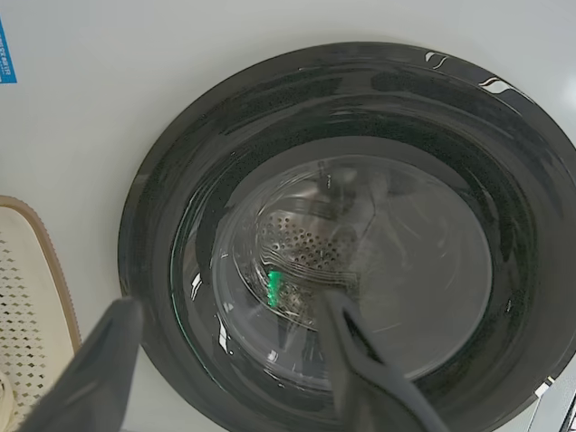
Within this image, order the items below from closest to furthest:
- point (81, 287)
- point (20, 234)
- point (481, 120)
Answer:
point (481, 120), point (20, 234), point (81, 287)

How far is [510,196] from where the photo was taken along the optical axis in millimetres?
417

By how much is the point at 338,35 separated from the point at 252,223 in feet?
0.710

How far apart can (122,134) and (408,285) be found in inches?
13.56

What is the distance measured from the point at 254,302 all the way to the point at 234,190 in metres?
0.167

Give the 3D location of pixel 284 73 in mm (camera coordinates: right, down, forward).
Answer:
(-3, -116, 372)

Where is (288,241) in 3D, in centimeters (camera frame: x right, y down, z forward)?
(0.0, 3.0, 51.9)

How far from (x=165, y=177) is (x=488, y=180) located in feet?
0.957

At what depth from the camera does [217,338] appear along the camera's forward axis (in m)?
0.512

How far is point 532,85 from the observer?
0.379 meters

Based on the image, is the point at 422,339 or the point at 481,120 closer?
the point at 481,120

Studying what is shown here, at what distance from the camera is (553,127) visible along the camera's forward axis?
374 millimetres

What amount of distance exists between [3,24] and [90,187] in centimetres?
17.1

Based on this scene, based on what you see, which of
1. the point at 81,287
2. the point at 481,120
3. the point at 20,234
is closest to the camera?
the point at 481,120

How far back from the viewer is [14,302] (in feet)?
1.602

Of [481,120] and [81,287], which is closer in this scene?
[481,120]

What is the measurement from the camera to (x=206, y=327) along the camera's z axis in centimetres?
50.1

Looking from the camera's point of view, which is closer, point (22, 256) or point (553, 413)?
point (22, 256)

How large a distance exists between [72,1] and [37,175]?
7.28 inches

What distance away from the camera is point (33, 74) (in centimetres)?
40.7

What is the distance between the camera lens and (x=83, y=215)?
0.475 metres

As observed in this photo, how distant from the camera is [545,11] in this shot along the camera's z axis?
0.357 metres

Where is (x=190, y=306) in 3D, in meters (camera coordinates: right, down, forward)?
(-0.107, 0.101, 0.485)
